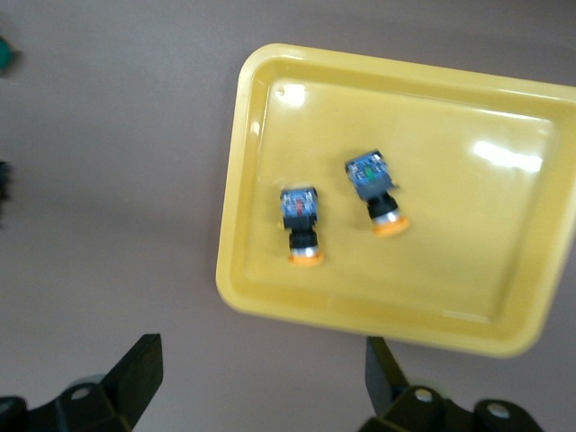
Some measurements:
Estimate how far the spot at (x=157, y=371) lies from the spot at (x=300, y=377) in the physical scene.
A) 57cm B) 29cm

B

Compare the spot at (x=157, y=371) with the spot at (x=474, y=199): which one is closer to the camera?
A) the spot at (x=474, y=199) B) the spot at (x=157, y=371)

B

Camera-to-spot at (x=404, y=341) range?
A) 39cm B) 27cm

A

From where the camera stands, is the spot at (x=520, y=233) or the spot at (x=255, y=415) closer?
A) the spot at (x=255, y=415) B) the spot at (x=520, y=233)

B

I'd like the distance from the camera to the spot at (x=265, y=162).
A) 36cm B) 21cm

A

